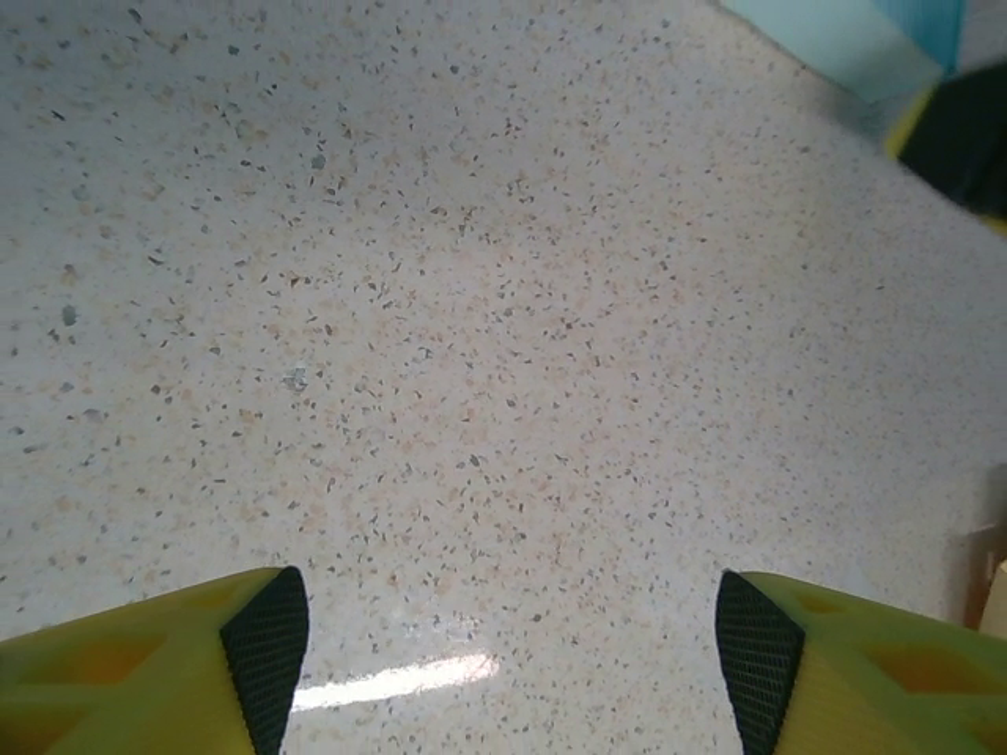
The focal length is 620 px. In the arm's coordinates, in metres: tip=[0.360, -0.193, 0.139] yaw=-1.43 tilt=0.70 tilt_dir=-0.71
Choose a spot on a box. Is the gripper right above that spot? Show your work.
Box: pixel (850, 33)
Spot straight below the gripper: (307, 467)
Error right in the image ≈ 0.246 m
Error up in the image ≈ 0.191 m
Image right, in the arm's axes = (cos(yaw), sin(yaw)) = (cos(-1.43), sin(-1.43)) = (0.140, -0.990)
Image up, in the arm's axes = (-sin(yaw), cos(yaw)) = (0.990, 0.140)
Move = error right × image right + error up × image up = 0.246 × (0.140, -0.990) + 0.191 × (0.990, 0.140) = (0.224, -0.217) m
Goal = tip + move = (0.360, -0.193) + (0.224, -0.217) = (0.584, -0.410) m
Length of the move = √(0.224² + (-0.217)²) = 0.312 m
Lined up (within 0.02 m)? 0.312 ≥ 0.02, so no
